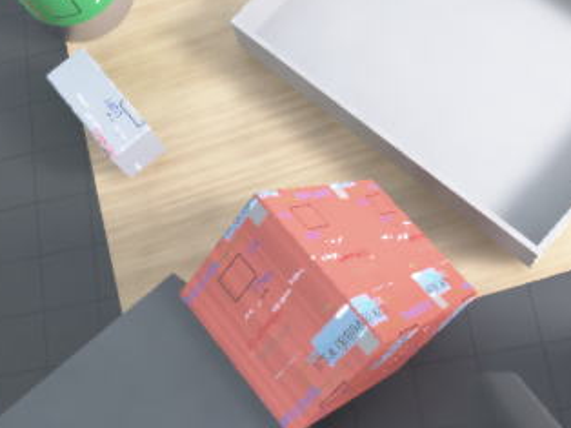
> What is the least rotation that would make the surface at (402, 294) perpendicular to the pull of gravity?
Roughly 57 deg
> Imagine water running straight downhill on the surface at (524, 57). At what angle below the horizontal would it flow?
Roughly 0 deg
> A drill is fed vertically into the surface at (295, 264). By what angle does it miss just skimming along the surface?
Roughly 57 deg
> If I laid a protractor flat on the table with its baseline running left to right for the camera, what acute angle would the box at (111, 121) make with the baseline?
Roughly 51 deg
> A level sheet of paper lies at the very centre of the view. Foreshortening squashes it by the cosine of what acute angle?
Roughly 20 deg
